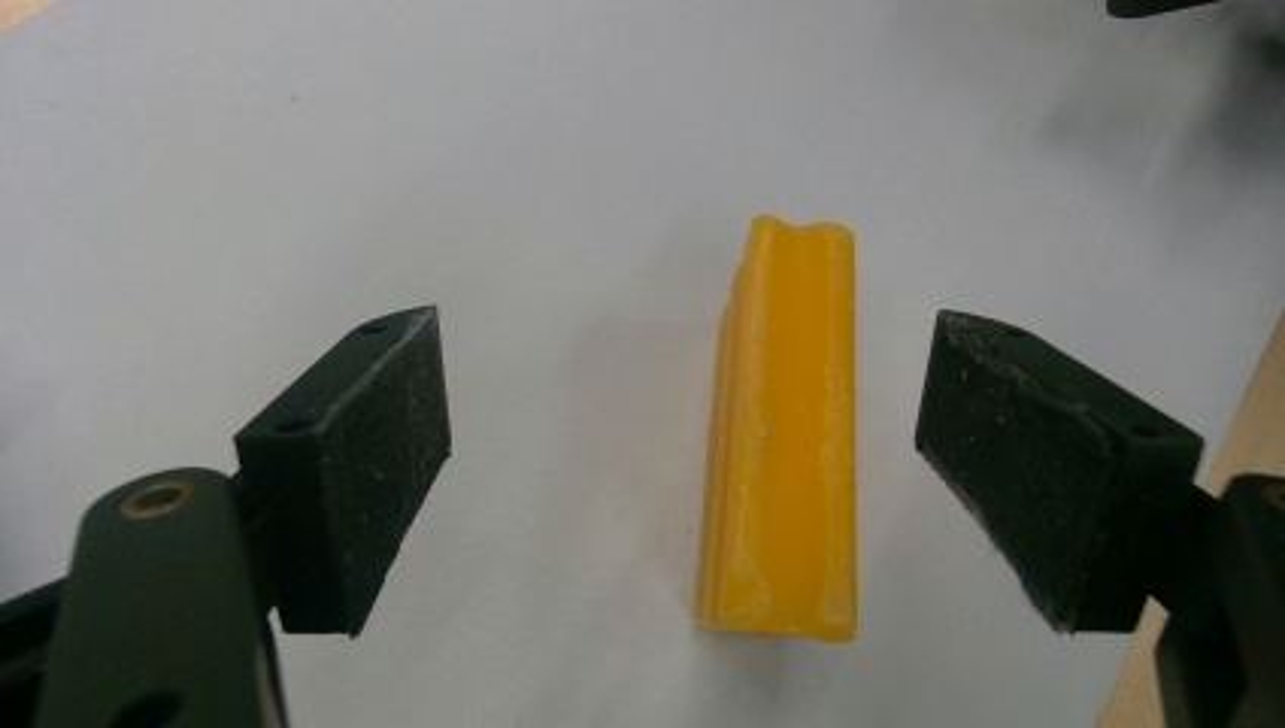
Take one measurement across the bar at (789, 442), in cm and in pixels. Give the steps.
Physical span: about 10.9 cm
Opposite edges: (774, 634), (806, 226)
Span in the image = sqrt((806 - 774)^2 + (634 - 226)^2) = 409 px
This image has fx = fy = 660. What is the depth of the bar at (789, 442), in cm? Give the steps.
Depth = focal length * physical span / span in the image = 660 * 10.9 / 409 = 17.6 cm
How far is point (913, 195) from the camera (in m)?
0.267
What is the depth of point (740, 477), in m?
0.158
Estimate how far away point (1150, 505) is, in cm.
7.0
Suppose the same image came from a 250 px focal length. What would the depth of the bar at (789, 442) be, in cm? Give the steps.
Depth = focal length * physical span / span in the image = 250 * 10.9 / 409 = 6.7 cm
